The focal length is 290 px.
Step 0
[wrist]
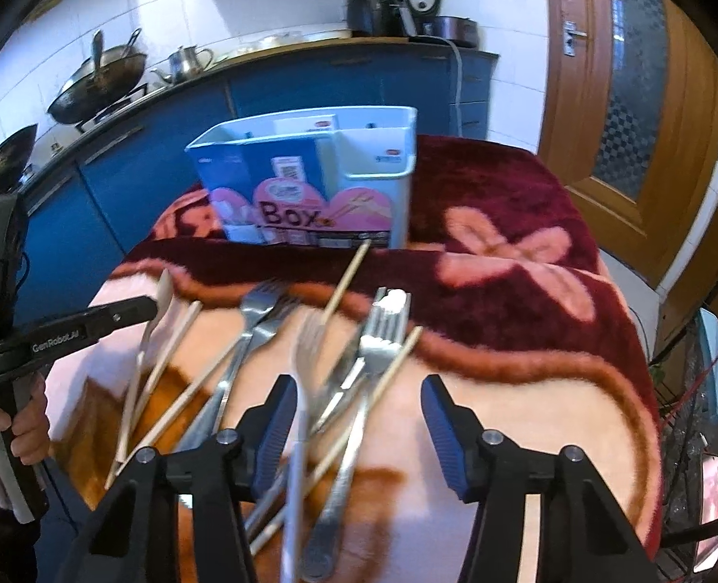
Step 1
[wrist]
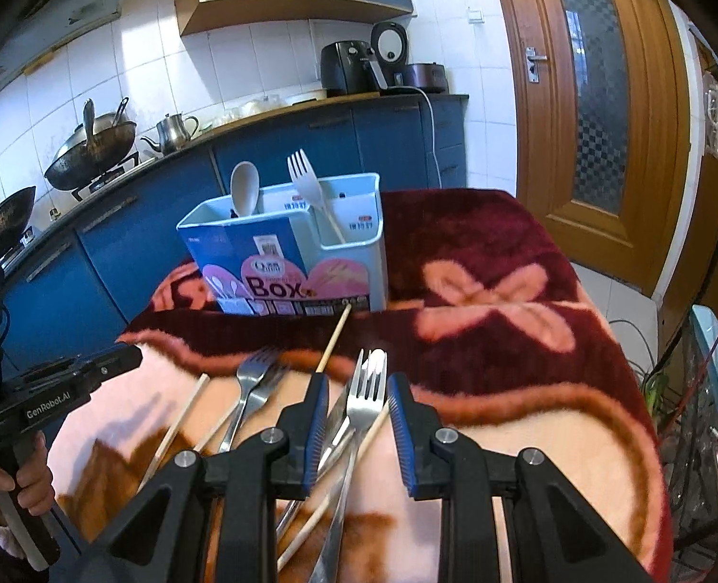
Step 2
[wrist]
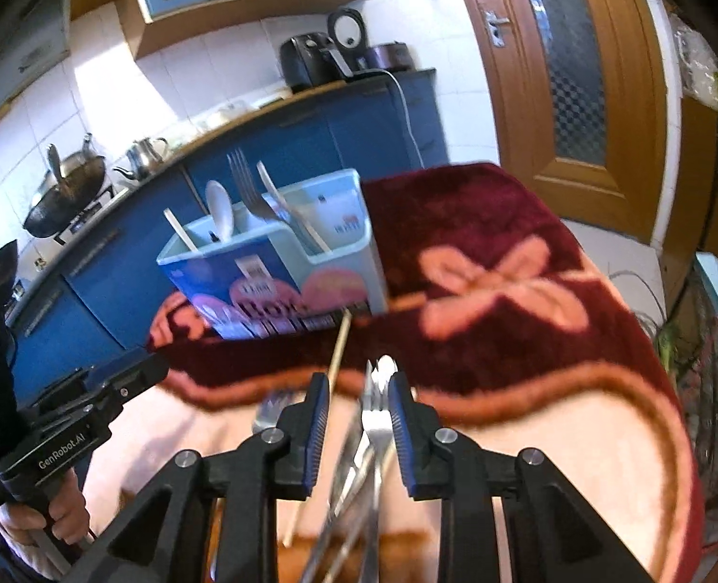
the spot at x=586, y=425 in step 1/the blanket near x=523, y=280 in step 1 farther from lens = the blanket near x=523, y=280 in step 1
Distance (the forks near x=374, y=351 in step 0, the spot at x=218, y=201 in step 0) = 19.3 centimeters
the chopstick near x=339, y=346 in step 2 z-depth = 22.6 centimeters
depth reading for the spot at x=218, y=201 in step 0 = 23.8 centimeters
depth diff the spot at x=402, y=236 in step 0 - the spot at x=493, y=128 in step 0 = -98.9 centimeters
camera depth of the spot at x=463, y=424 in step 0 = 8.4 centimeters
